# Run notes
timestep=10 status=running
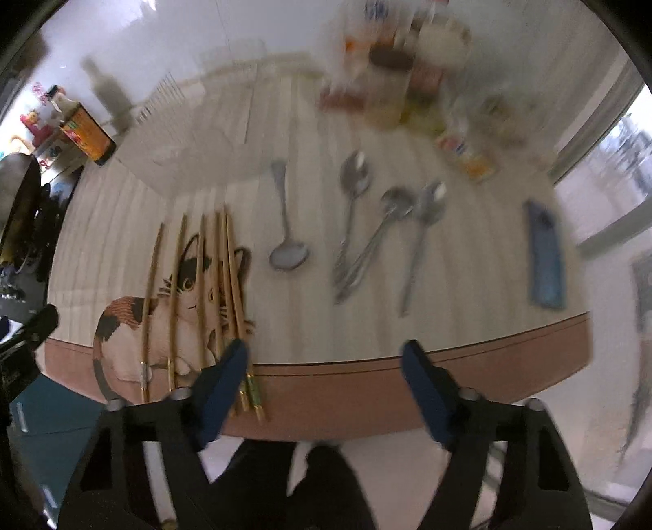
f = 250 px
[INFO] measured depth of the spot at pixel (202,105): 13.3 in
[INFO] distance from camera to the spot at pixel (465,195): 10.8 in
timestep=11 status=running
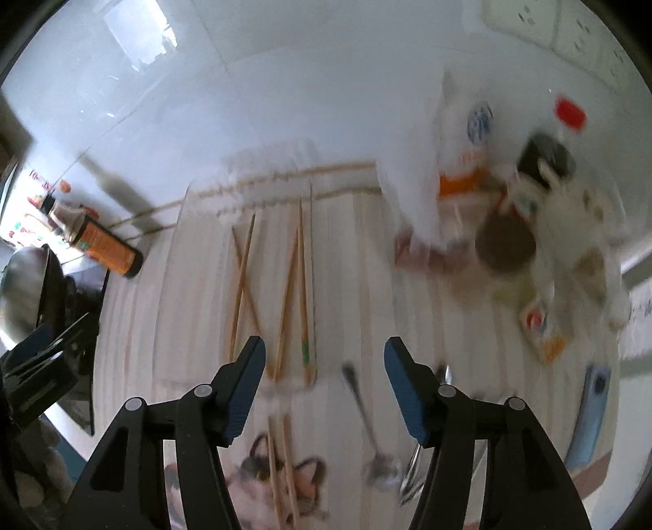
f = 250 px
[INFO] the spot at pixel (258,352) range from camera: 4.0 in
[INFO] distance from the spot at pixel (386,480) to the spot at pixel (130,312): 18.0 in
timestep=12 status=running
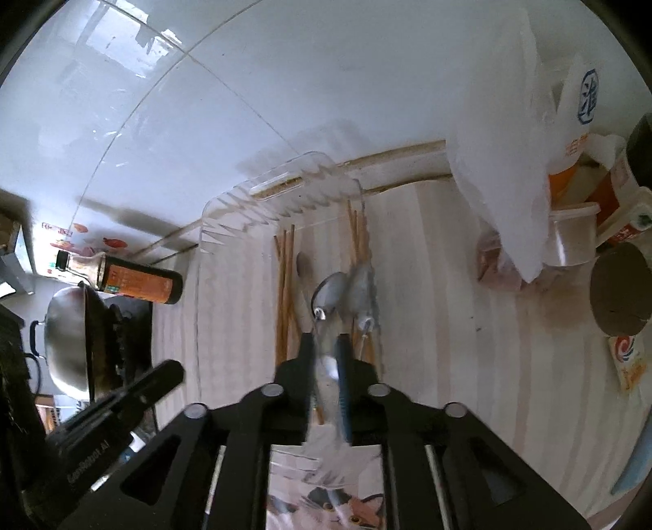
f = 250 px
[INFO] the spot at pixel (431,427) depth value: 2.4 in
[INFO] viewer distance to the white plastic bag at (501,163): 4.1 in
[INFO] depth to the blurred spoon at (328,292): 10.0 in
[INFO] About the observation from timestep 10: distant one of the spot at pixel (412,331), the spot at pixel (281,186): the spot at pixel (281,186)
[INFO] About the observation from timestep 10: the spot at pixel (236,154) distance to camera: 11.7 in
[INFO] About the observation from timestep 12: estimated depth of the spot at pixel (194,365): 13.3 in
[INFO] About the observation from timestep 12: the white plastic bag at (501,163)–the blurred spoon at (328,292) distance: 7.6 in
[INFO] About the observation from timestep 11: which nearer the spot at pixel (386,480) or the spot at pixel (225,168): the spot at pixel (386,480)
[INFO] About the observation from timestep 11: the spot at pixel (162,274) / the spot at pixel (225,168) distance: 7.9 in
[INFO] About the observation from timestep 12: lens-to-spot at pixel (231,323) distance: 12.5 in
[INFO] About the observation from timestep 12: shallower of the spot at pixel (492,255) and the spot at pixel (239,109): the spot at pixel (239,109)
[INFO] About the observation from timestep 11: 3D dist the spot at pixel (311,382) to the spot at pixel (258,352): 6.9 in
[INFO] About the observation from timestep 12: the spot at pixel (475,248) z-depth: 8.0 in
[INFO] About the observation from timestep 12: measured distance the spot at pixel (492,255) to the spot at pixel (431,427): 6.9 in
